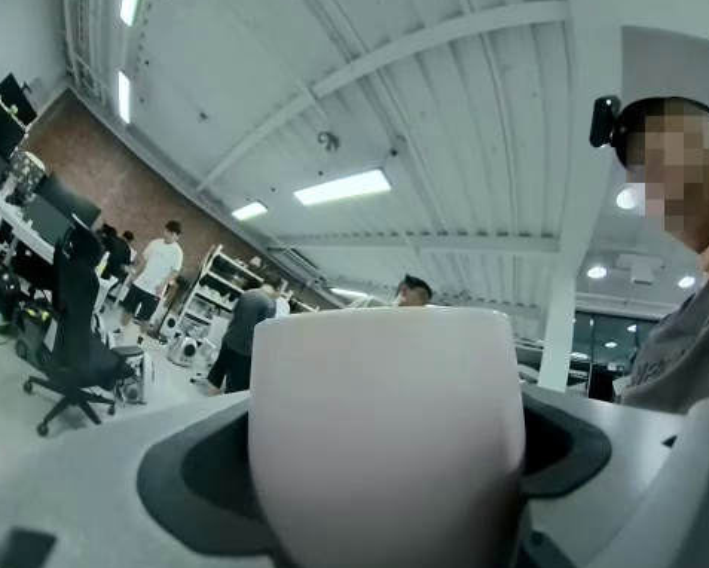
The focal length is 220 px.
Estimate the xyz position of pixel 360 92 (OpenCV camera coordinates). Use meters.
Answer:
(0.011, -1.476, 1.419)

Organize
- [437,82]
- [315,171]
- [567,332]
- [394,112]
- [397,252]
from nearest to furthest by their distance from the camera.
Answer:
[437,82]
[394,112]
[567,332]
[315,171]
[397,252]

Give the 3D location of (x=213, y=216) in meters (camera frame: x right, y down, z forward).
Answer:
(-3.078, -1.430, 4.414)

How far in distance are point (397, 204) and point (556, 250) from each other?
1794 millimetres

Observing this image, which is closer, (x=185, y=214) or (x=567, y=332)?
(x=567, y=332)

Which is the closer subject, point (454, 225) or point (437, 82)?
point (437, 82)

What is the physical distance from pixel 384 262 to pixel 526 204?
8.627ft

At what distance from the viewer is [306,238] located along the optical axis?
4.369 m

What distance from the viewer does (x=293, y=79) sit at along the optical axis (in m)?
1.488

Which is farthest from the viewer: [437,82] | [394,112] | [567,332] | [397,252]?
[397,252]

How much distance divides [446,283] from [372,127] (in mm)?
2890

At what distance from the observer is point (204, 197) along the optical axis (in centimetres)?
414.4

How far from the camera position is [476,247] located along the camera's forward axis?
227.4 cm

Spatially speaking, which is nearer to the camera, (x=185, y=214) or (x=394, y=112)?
(x=394, y=112)

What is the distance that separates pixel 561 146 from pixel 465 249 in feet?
4.724

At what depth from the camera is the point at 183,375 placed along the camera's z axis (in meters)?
2.476

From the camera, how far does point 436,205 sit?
7.124 feet

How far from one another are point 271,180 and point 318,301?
3.177m

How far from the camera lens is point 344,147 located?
2036 millimetres

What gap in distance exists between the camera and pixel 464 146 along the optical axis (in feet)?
4.842

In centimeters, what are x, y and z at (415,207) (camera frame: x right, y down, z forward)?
(68.3, -87.4, 240.3)

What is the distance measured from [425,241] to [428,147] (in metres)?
1.273

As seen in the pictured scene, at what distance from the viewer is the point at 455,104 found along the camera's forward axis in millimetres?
1212
